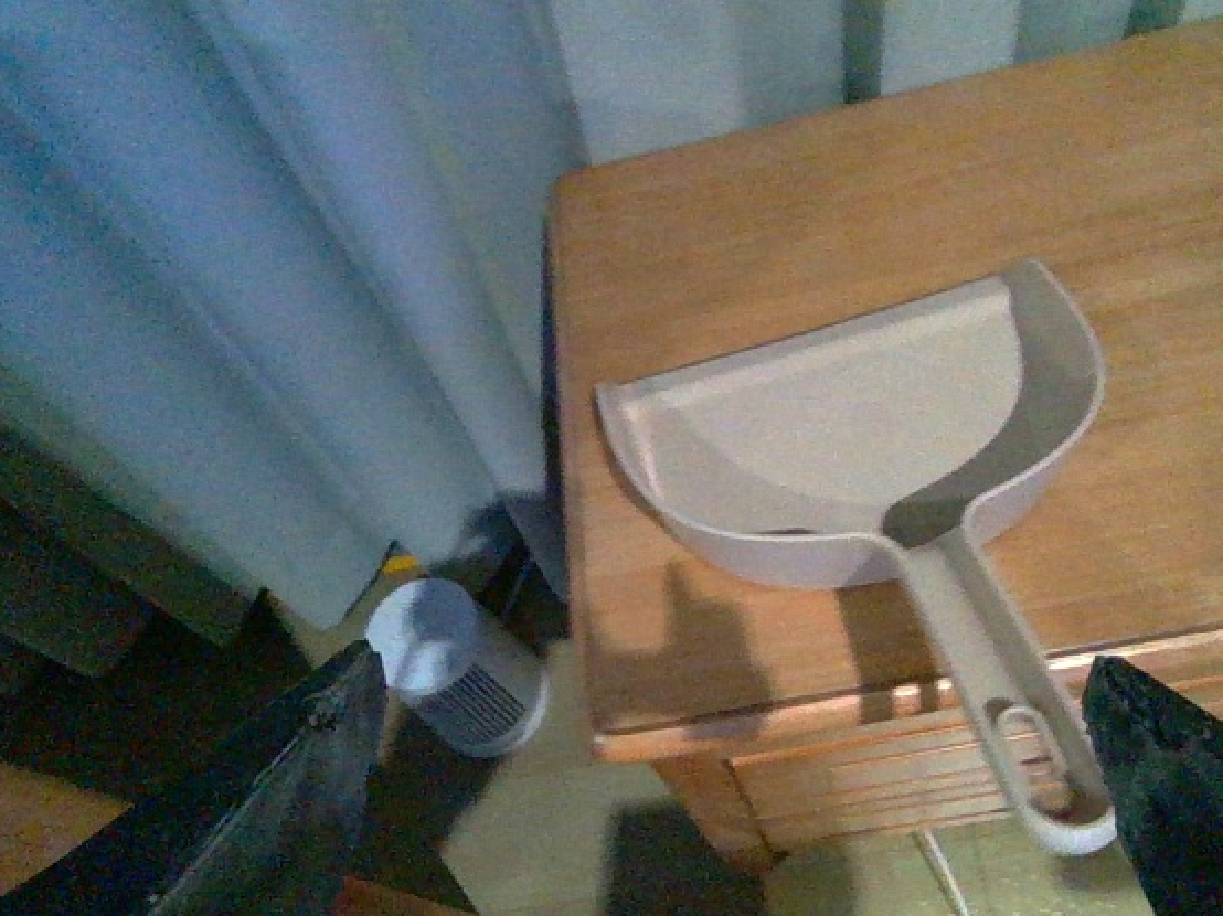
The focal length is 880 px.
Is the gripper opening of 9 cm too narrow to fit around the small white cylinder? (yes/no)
yes
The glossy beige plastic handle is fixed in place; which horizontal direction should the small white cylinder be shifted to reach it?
right
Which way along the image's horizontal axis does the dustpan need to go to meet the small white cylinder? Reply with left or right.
left
